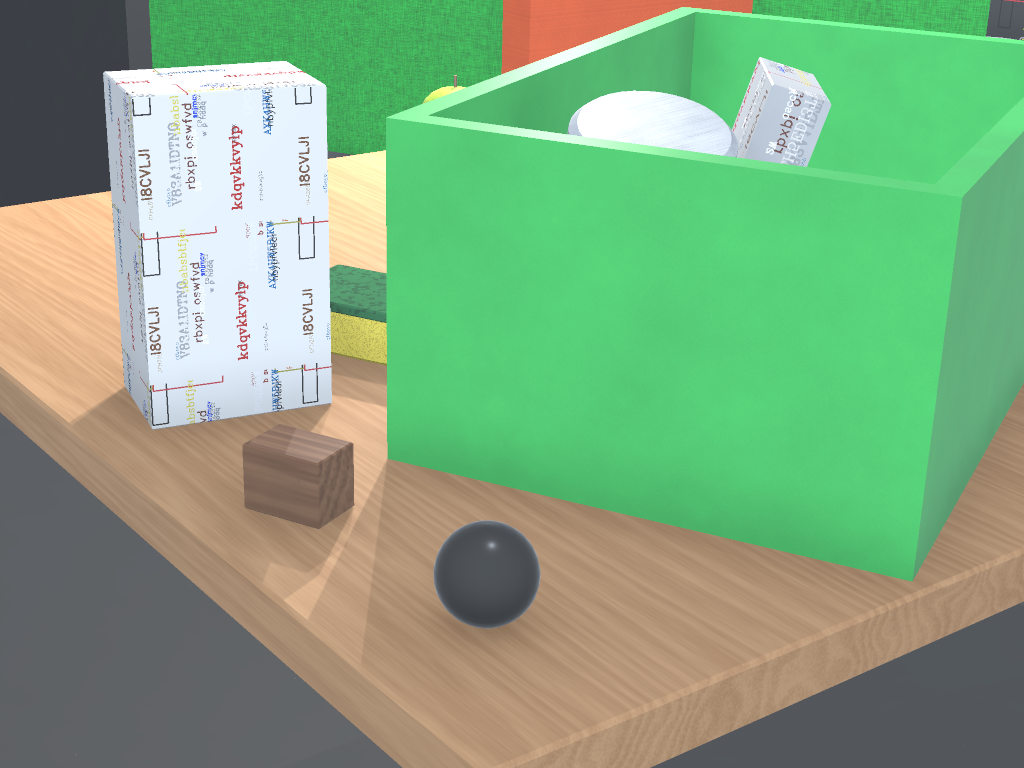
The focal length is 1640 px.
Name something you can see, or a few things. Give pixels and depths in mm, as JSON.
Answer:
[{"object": "ball", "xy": [486, 574], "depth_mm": 636}]

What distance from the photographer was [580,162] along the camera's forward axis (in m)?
0.710

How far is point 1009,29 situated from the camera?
4.161ft

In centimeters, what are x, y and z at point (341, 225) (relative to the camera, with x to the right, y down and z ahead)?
(-12.3, -11.4, 118.1)

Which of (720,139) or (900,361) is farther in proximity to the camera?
(720,139)

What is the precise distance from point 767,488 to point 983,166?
0.165m

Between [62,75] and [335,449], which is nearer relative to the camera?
[335,449]

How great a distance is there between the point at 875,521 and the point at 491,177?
22.5cm

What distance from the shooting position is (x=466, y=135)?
0.731 metres

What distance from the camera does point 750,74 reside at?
1044 mm

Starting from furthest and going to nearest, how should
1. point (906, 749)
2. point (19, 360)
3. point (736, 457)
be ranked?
point (906, 749)
point (19, 360)
point (736, 457)

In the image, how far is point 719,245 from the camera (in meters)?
0.694

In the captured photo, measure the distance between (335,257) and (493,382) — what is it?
1.216 feet

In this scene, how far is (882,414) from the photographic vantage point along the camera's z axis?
686 millimetres

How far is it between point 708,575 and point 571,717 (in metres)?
0.127

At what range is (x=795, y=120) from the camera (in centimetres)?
83.9

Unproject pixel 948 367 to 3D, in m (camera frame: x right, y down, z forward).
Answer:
(0.182, -0.007, 0.686)

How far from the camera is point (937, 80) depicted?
3.259ft
